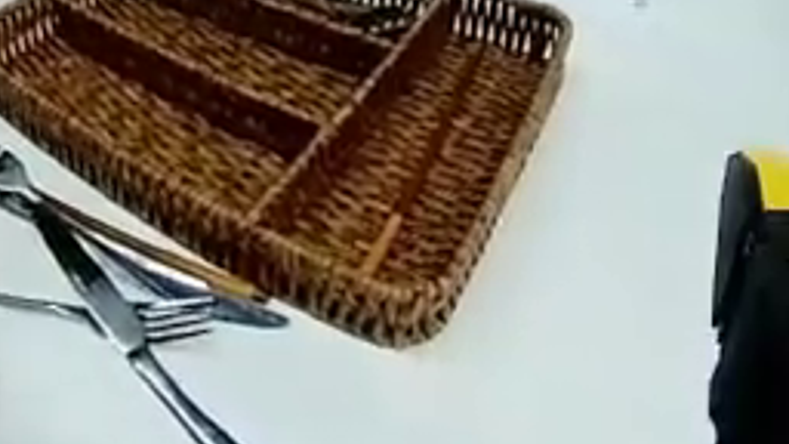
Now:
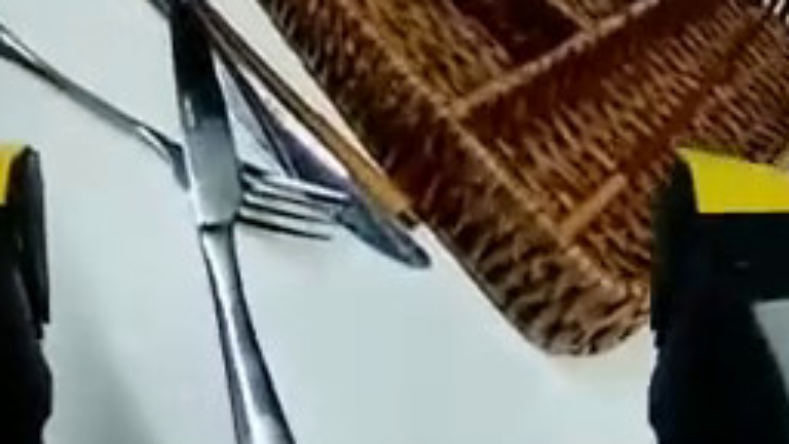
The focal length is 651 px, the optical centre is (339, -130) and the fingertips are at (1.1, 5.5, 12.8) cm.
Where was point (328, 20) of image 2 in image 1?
[142, 184]
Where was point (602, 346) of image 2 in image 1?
[431, 331]
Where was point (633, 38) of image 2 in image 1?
[369, 112]
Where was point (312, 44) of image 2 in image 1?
[140, 202]
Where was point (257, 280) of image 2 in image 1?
[182, 375]
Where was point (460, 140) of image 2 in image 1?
[262, 236]
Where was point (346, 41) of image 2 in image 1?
[161, 192]
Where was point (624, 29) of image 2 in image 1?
[354, 113]
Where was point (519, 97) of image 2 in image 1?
[296, 189]
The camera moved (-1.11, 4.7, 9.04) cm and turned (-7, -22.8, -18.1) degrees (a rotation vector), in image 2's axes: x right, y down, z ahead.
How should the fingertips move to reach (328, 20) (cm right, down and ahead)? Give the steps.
In image 1: (142, 184)
Lens distortion: too large to triangulate
Estimated depth ≈ 25.2 cm
Right of the camera = (x − centre x) × depth ÷ focal length = (328 − 339) × 25.2 ÷ 651 = -0.4 cm
Down from the camera = (y − centre y) × depth ÷ focal length = (20 − (-130)) × 25.2 ÷ 651 = 5.8 cm
Offset = (right, down, depth) − fingertips = (-0.4, 5.8, 25.2) − (1.1, 5.5, 12.8) = (-1.5, 0.3, 12.4) cm
Between the fingers? no
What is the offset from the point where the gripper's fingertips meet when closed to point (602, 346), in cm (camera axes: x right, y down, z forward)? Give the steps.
In image 1: (431, 331)
Lens distortion: too large to triangulate
Estimated depth ≈ 16.3 cm
Right of the camera ≈ 8.9 cm
Down from the camera ≈ 16.1 cm
Offset = (right, down, depth) − fingertips = (8.9, 16.1, 16.3) − (1.1, 5.5, 12.8) = (7.8, 10.6, 3.5) cm
Between the fingers? no
